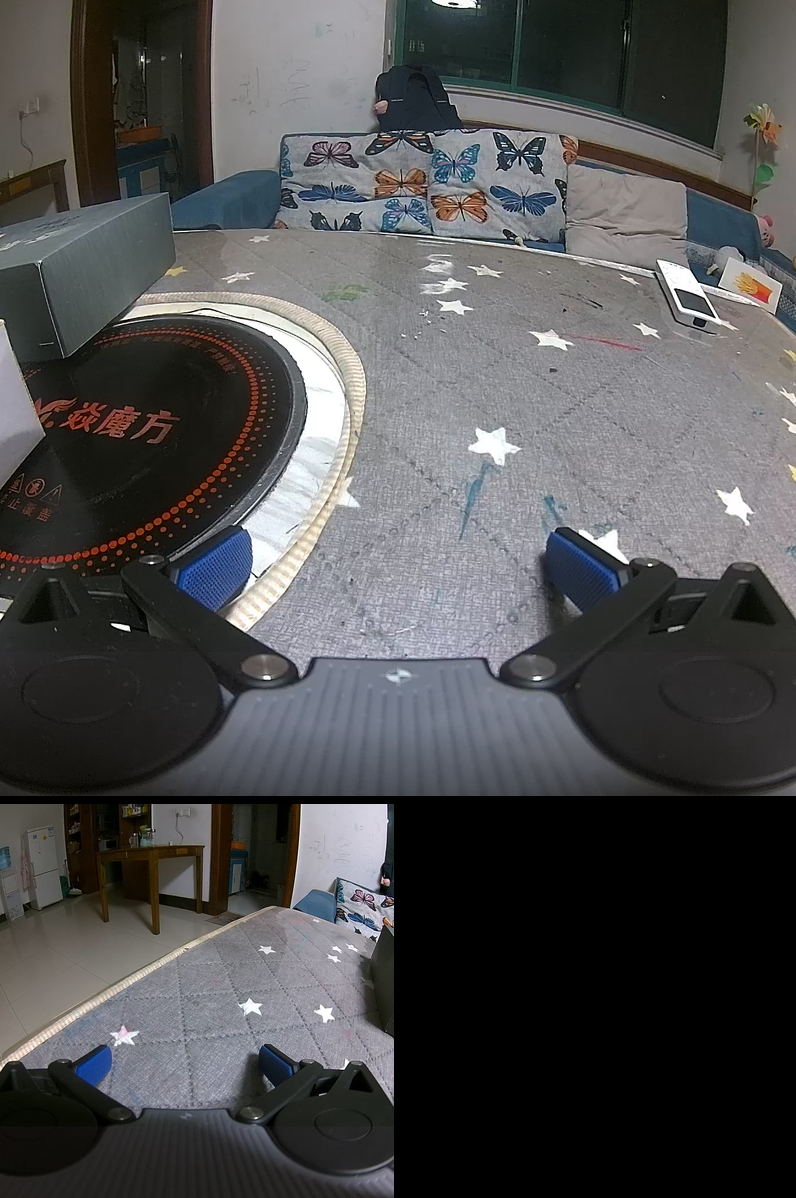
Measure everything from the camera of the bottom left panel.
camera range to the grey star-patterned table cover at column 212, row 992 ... 217 millimeters.
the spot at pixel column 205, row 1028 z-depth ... 181 millimeters.
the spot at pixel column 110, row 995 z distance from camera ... 208 millimeters.
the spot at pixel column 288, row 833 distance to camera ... 2872 millimeters.
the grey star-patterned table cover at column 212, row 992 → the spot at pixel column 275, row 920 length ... 268 millimeters.
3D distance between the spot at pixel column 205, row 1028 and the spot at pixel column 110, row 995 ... 99 millimeters.
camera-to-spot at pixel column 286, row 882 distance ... 1728 millimeters.
